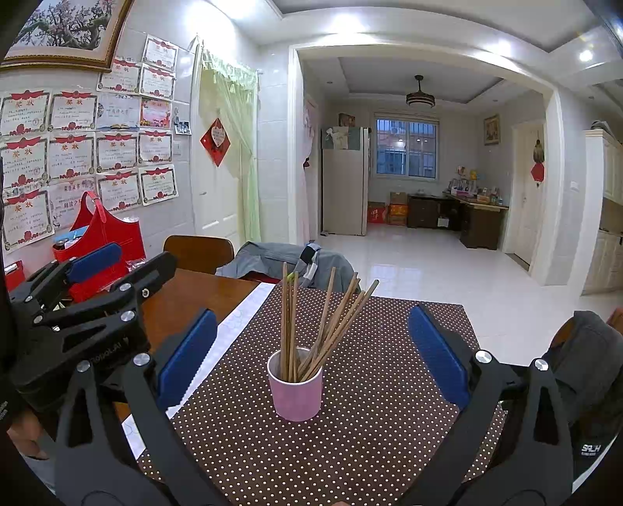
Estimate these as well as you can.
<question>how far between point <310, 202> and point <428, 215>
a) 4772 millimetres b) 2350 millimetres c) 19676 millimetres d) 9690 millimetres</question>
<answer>b) 2350 millimetres</answer>
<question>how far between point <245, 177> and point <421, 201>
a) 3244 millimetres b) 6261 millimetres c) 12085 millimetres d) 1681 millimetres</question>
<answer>a) 3244 millimetres</answer>
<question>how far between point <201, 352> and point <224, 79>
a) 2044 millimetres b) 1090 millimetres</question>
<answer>a) 2044 millimetres</answer>
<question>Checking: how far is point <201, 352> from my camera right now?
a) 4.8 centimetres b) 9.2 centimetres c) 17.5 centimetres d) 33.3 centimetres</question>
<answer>b) 9.2 centimetres</answer>
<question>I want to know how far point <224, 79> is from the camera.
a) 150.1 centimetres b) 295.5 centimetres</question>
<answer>a) 150.1 centimetres</answer>
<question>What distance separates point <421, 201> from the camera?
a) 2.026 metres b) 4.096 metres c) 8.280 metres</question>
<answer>b) 4.096 metres</answer>
